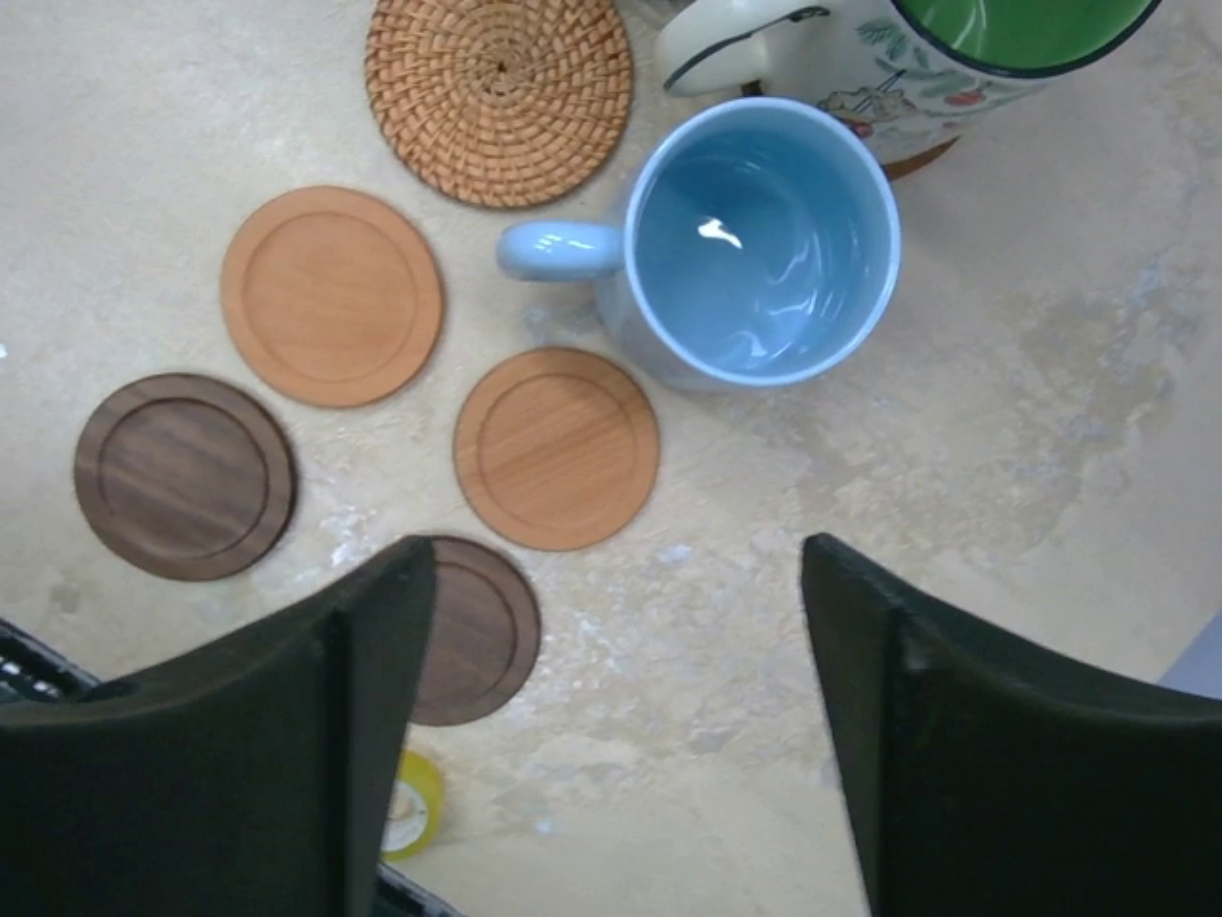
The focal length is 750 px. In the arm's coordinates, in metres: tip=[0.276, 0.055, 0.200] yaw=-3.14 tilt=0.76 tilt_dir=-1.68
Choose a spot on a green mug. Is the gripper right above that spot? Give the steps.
Green mug: at (909, 71)
Where the gripper would land: (579, 448)
Gap right in the image: about 0.095 m
Gap up in the image: about 0.123 m
Image right, in the arm's axes = (cos(yaw), sin(yaw)) = (cos(-3.14), sin(-3.14)) = (-1.000, -0.002)
Image up, in the arm's axes = (-sin(yaw), cos(yaw)) = (0.002, -1.000)
Move = gap right * image right + gap up * image up = 0.095 * (-1.000, -0.002) + 0.123 * (0.002, -1.000) = (-0.095, -0.123) m
Target = tip + move = (0.276, 0.055) + (-0.095, -0.123) = (0.181, -0.068) m
Length of the move = sqrt((-0.095)^2 + (-0.123)^2) = 0.155 m
Lined up (within 0.02 m)? 0.155 >= 0.02, so no
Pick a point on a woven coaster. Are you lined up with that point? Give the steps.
Woven coaster: at (499, 96)
Where the gripper would land: (579, 448)
Gap right in the image: about -0.032 m
Gap up in the image: about 0.147 m
Image right, in the arm's axes = (cos(yaw), sin(yaw)) = (cos(-3.14), sin(-3.14)) = (-1.000, -0.002)
Image up, in the arm's axes = (-sin(yaw), cos(yaw)) = (0.002, -1.000)
Move = gap right * image right + gap up * image up = -0.032 * (-1.000, -0.002) + 0.147 * (0.002, -1.000) = (0.032, -0.147) m
Target = tip + move = (0.276, 0.055) + (0.032, -0.147) = (0.308, -0.092) m
Length of the move = sqrt(0.032^2 + (-0.147)^2) = 0.150 m
Lined up (within 0.02 m)? 0.150 >= 0.02, so no
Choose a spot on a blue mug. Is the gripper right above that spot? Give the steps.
Blue mug: at (745, 268)
Where the gripper would land: (579, 448)
Gap right in the image: about 0.071 m
Gap up in the image: about 0.078 m
Image right, in the arm's axes = (cos(yaw), sin(yaw)) = (cos(-3.14), sin(-3.14)) = (-1.000, -0.002)
Image up, in the arm's axes = (-sin(yaw), cos(yaw)) = (0.002, -1.000)
Move = gap right * image right + gap up * image up = 0.071 * (-1.000, -0.002) + 0.078 * (0.002, -1.000) = (-0.071, -0.078) m
Target = tip + move = (0.276, 0.055) + (-0.071, -0.078) = (0.205, -0.023) m
Length of the move = sqrt((-0.071)^2 + (-0.078)^2) = 0.105 m
Lined up (within 0.02 m)? 0.105 >= 0.02, so no
